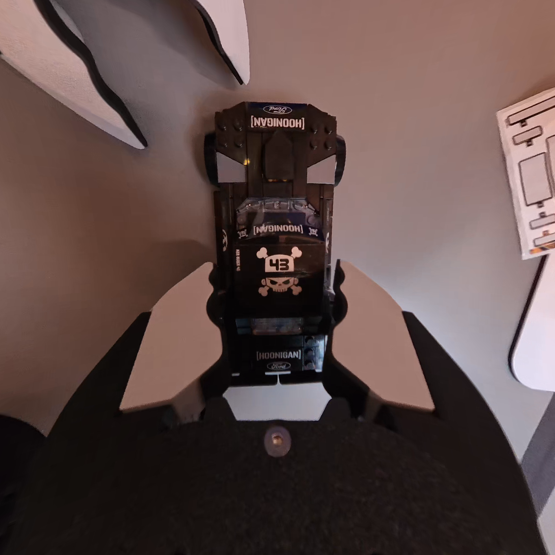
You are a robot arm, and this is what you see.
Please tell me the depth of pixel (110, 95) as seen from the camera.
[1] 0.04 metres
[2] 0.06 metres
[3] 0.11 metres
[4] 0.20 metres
3
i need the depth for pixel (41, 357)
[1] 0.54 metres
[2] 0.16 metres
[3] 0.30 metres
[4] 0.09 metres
2
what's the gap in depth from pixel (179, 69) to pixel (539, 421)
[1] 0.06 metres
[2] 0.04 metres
1
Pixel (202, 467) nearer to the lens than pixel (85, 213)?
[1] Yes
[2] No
1
